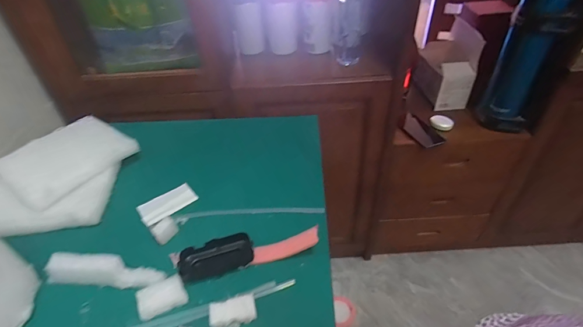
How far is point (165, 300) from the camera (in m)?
0.452
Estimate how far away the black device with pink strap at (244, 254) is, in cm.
50.7
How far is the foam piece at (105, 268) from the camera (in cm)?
48.7
